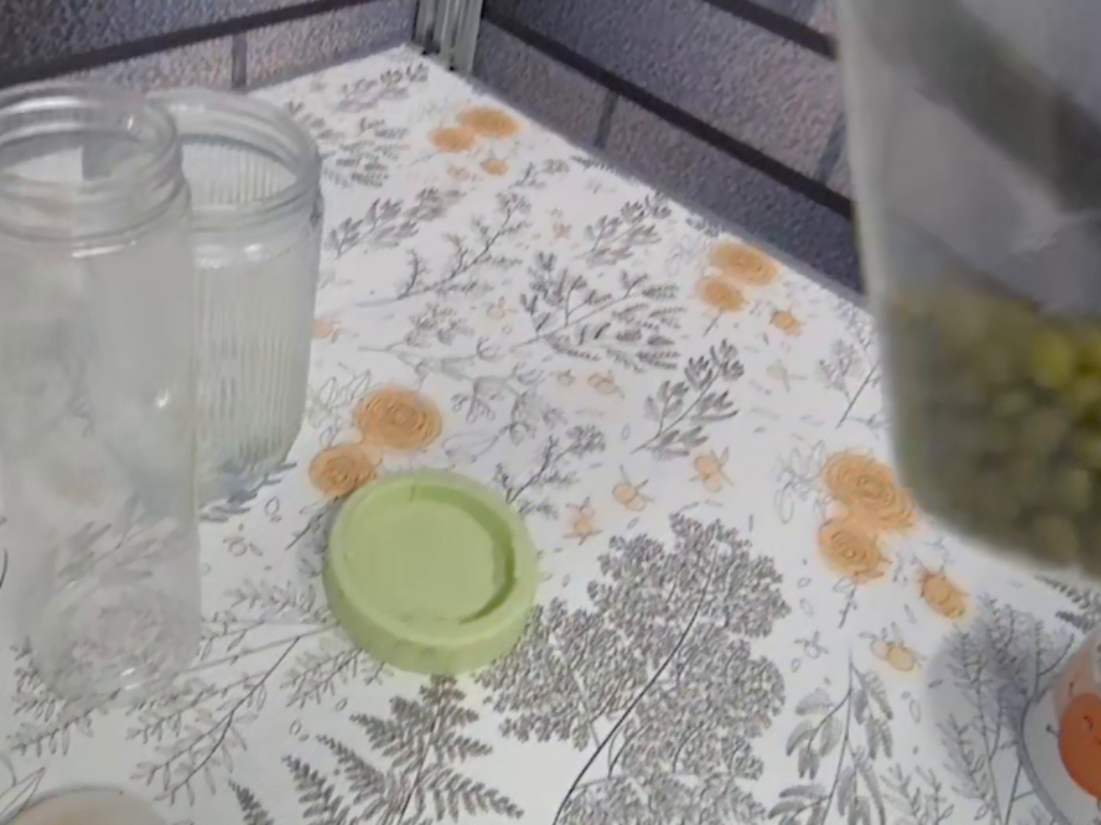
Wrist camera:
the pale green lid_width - 7.9 cm
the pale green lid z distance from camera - 37.8 cm
